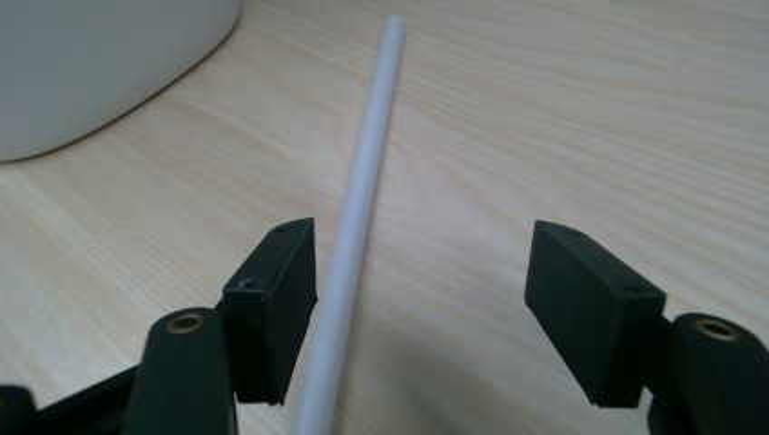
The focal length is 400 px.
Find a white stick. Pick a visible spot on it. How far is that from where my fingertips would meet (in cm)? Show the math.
Where the fingertips would meet: at (415, 240), depth ≈ 11.2 cm
White stick: at (327, 377), depth ≈ 12.4 cm
Forward = object depth − fingertip depth = 12.4 − 11.2 = 1.2 cm
Right of the fingertips ≈ -2.7 cm
Down from the fingertips ≈ 4.4 cm
Total distance = √(forward² + right² + down²) = √(1.2² + (-2.7)² + 4.4²) = 5.3 cm
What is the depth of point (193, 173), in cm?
17.8
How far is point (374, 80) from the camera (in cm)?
19.9
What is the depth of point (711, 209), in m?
0.156
